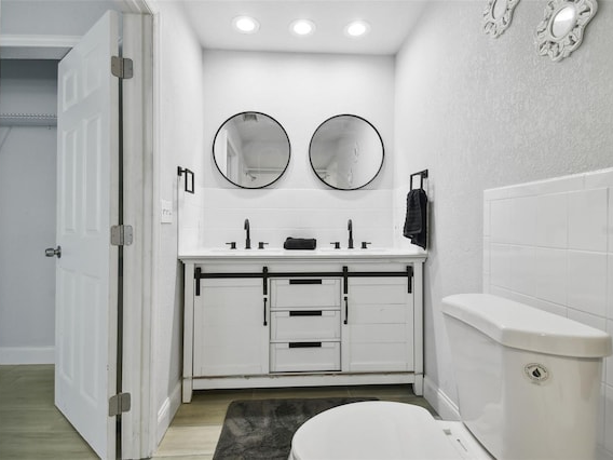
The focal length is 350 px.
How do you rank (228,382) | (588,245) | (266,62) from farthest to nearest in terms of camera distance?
(266,62), (228,382), (588,245)

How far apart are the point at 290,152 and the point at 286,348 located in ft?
4.86

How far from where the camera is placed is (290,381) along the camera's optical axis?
2.15 metres

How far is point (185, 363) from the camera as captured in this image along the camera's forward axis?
2.08 m

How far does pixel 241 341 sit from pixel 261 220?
979 mm

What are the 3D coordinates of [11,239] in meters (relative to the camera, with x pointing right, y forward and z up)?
(-2.19, 2.51, -0.07)

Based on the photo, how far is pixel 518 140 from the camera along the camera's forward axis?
4.48 feet

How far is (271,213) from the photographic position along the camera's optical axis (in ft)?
9.04

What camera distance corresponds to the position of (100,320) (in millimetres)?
1552

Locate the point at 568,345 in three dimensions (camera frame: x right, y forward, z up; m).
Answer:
(0.55, 0.76, -0.24)

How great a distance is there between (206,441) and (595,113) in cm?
204

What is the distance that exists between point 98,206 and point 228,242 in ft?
3.99

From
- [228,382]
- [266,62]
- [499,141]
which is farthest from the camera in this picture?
[266,62]

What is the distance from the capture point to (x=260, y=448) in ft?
5.40

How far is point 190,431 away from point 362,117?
245 cm

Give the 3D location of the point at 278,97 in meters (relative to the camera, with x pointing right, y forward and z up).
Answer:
(-0.22, 2.76, 1.05)

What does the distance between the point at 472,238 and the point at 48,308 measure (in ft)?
9.55

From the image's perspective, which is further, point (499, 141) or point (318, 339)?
point (318, 339)

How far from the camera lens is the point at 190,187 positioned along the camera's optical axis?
227cm

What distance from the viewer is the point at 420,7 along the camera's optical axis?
223 cm

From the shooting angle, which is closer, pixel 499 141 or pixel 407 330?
pixel 499 141

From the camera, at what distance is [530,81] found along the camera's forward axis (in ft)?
4.27

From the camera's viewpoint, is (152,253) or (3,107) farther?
(3,107)
